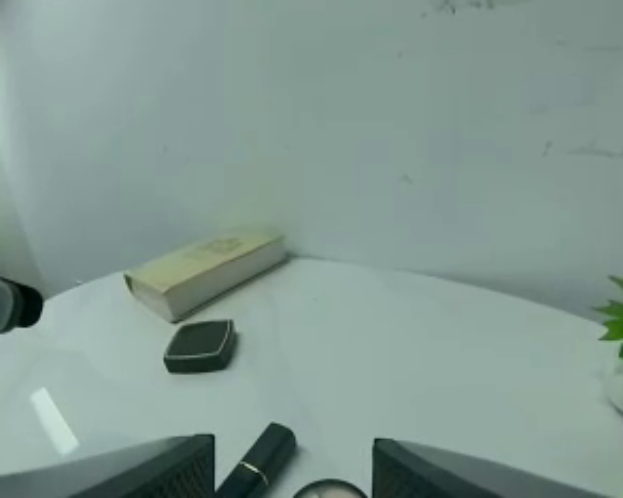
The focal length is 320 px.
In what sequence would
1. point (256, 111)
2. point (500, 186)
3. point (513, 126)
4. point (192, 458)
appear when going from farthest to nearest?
point (256, 111)
point (500, 186)
point (513, 126)
point (192, 458)

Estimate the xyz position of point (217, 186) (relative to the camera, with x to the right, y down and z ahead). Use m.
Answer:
(-0.174, -0.120, 0.588)

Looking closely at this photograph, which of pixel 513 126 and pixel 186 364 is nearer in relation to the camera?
pixel 186 364

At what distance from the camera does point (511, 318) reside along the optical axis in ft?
1.002

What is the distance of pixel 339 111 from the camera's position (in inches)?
16.21

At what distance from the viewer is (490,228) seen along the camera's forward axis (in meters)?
0.355

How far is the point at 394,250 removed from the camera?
0.436 m

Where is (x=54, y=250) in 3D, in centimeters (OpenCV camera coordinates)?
(-151.0, -3.1, 157.8)

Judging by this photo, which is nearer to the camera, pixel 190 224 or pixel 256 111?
pixel 256 111

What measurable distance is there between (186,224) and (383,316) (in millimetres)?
514

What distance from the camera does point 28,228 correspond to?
1925mm

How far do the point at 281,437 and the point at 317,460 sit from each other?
0.100 ft

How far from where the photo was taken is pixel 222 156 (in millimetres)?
555

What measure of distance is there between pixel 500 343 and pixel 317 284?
241 millimetres

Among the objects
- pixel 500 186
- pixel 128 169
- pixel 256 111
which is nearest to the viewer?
pixel 500 186

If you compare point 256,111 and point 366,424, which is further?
point 256,111

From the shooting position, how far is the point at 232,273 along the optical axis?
446mm

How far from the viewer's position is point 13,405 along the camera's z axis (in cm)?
24.6

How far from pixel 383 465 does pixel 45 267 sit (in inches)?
107.28

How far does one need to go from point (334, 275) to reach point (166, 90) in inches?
19.25

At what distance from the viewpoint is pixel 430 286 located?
38.9 cm

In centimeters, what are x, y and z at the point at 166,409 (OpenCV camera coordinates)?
(-12.6, 13.8, 24.2)

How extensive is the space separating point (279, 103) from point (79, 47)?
747mm
